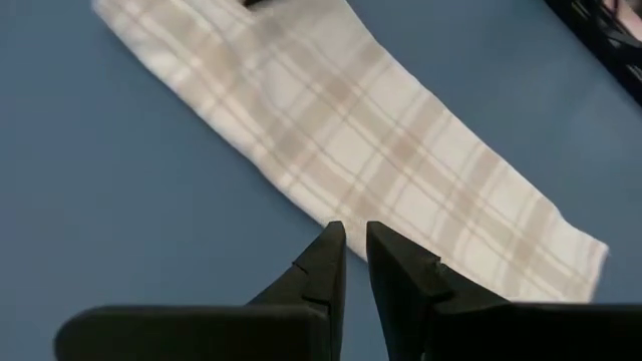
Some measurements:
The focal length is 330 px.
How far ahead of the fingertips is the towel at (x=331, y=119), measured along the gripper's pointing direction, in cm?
19.7
